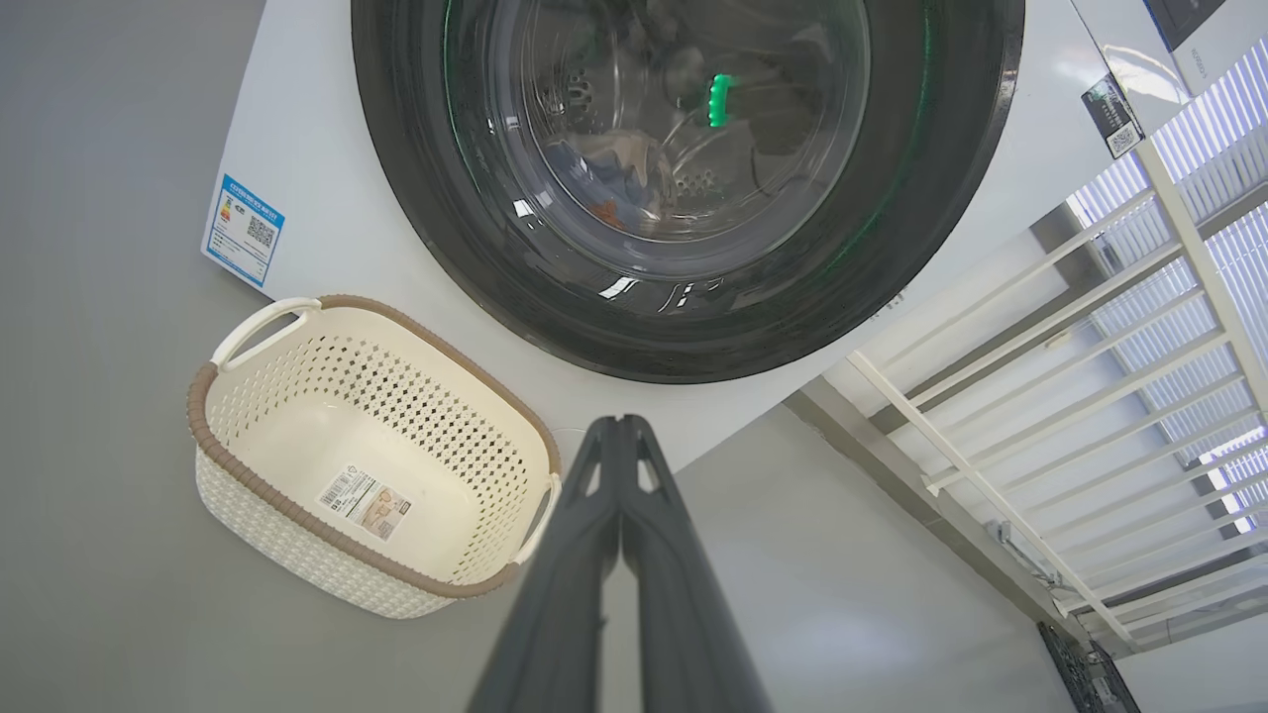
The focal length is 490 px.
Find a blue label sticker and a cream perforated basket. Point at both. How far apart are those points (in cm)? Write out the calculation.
Blue label sticker: at (244, 236), depth: about 47.7 cm
Cream perforated basket: at (376, 461), depth: about 50.9 cm
Offset across the image: about 26.4 cm
Depth offset = 50.9 - 47.7 = 3.2 cm
Total distance = sqrt(offset across the image^2 + depth offset^2) = sqrt(26.4^2 + 3.2^2) = 26.6 cm
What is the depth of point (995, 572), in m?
1.610
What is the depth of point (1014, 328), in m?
1.376
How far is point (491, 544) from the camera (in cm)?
45.5
